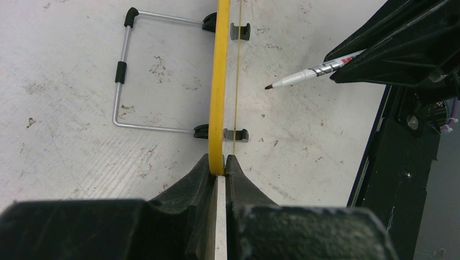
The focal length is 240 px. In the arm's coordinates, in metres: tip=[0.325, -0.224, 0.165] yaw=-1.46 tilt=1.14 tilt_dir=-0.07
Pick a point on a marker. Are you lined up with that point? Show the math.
Marker: pixel (309, 74)
Where the gripper would land, going straight down: (181, 172)
Error right in the image ≈ 0.082 m
Error up in the image ≈ 0.076 m
Image right, in the arm's axes = (cos(yaw), sin(yaw)) = (cos(-1.46), sin(-1.46)) = (0.111, -0.994)
Image up, in the arm's axes = (-sin(yaw), cos(yaw)) = (0.994, 0.111)
Move = error right × image right + error up × image up = 0.082 × (0.111, -0.994) + 0.076 × (0.994, 0.111) = (0.085, -0.073) m
Goal = tip + move = (0.325, -0.224) + (0.085, -0.073) = (0.410, -0.297) m
Distance to move = √(0.085² + (-0.073)²) = 0.112 m
Lined up (within 0.02 m)? 0.112 ≥ 0.02, so no
